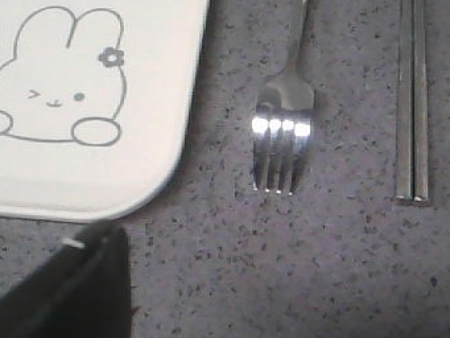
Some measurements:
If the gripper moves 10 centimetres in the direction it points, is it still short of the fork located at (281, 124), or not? Yes.
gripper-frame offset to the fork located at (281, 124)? Left by 0.6 centimetres, down by 4.3 centimetres and forward by 15.6 centimetres.
